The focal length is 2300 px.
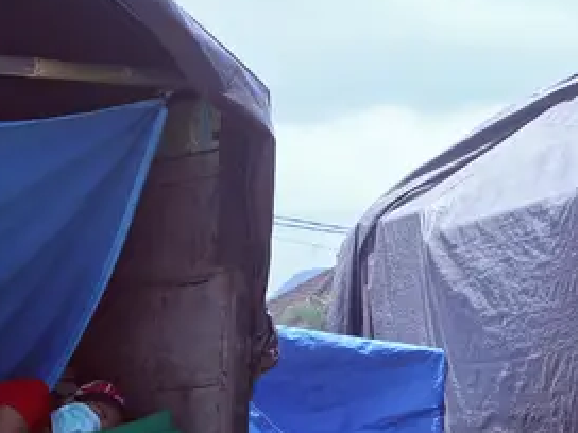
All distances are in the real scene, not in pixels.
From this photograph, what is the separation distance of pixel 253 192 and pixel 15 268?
102cm

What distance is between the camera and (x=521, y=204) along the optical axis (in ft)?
35.5

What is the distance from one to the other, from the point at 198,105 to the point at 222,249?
543 mm

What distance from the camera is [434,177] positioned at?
40.8ft

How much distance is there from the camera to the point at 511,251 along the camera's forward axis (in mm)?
10767

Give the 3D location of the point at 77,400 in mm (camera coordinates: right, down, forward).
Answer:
(-705, 613, 7679)

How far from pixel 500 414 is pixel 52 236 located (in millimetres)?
3334

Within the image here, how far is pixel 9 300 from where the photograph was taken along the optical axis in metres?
8.05

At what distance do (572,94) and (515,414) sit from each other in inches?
93.1

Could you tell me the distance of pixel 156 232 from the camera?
7.91 meters

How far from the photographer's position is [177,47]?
23.5 ft

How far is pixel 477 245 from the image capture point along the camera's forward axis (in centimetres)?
1109

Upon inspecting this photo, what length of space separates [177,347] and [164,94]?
850mm

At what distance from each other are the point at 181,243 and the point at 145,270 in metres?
0.28

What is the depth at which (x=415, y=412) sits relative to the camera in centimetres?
1014

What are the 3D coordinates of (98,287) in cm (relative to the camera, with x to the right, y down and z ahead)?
(-65, 24, 792)

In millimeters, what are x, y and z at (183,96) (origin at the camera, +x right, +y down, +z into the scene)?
(-352, -402, 7731)

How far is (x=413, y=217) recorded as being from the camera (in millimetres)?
11885
